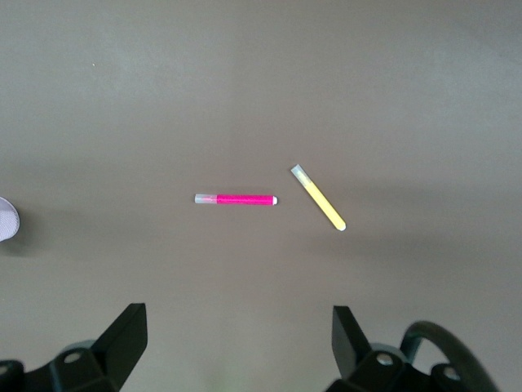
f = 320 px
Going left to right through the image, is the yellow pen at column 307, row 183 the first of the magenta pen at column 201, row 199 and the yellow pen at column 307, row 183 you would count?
No

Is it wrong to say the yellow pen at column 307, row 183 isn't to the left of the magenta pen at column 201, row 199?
No

